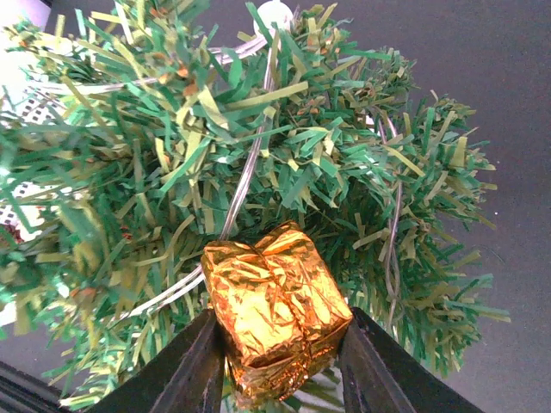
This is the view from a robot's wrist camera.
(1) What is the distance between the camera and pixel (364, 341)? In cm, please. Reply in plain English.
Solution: About 7.1 centimetres.
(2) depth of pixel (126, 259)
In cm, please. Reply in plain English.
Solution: Maybe 9.4 centimetres.
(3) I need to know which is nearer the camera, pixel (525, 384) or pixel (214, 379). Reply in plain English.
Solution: The nearer one is pixel (214, 379).
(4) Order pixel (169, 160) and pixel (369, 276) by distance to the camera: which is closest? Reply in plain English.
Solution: Pixel (169, 160) is closest.
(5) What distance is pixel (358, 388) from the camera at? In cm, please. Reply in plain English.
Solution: Estimated at 7.7 centimetres.
